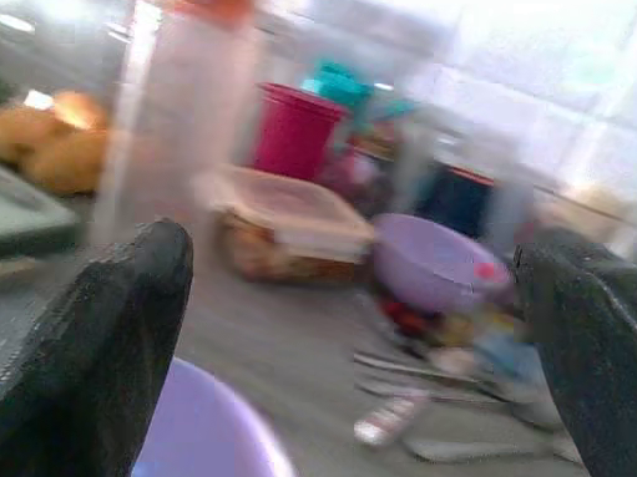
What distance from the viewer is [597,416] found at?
7.4cm

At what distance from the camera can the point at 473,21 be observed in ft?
1.999

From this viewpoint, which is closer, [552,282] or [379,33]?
[552,282]

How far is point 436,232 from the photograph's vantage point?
22.13 inches

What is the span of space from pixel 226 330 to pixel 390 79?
1.444 feet

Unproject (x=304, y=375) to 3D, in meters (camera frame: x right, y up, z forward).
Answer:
(-0.010, -0.093, 0.348)

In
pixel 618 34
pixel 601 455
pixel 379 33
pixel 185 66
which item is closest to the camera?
pixel 601 455

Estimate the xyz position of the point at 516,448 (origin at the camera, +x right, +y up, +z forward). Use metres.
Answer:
(0.134, -0.143, 0.348)

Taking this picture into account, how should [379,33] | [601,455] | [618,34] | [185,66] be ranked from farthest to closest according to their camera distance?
[379,33]
[618,34]
[185,66]
[601,455]

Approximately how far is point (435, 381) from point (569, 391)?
1.082ft

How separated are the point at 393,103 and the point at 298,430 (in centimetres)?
47.4

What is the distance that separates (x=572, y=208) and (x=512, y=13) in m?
0.247

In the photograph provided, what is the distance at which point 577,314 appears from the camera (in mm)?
77

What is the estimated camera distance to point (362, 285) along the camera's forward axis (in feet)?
1.642

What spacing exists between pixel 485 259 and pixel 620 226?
14.3 cm

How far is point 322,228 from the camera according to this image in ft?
1.420

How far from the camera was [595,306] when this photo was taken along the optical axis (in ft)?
0.236

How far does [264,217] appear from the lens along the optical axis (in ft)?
1.360

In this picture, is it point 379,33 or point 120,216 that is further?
point 379,33

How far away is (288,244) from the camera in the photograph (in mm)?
414

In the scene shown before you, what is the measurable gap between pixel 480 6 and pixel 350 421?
51.9 centimetres

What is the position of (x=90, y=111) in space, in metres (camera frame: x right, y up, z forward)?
(-0.263, 0.147, 0.571)

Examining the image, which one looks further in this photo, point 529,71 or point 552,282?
point 529,71
